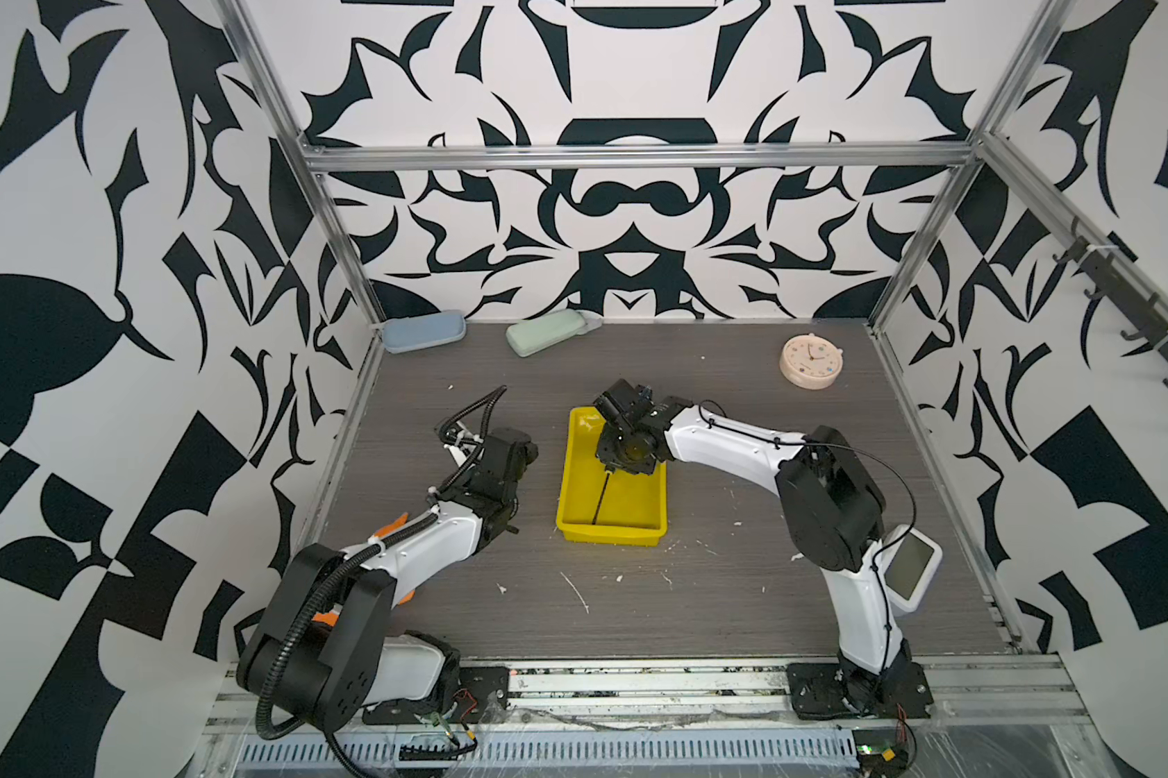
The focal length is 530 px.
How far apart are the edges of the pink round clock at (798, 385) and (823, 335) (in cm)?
14.0
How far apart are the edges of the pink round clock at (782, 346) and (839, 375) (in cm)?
13.0
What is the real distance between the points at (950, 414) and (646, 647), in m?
0.732
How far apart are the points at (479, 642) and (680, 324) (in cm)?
79.3
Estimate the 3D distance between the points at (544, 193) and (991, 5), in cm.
88.7
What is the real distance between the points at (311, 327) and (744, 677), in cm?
97.1
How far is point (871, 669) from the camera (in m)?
0.635
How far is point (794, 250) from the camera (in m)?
1.143
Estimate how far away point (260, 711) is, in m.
0.378
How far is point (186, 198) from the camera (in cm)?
70.9
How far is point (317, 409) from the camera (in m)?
1.040
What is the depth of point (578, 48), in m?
0.827
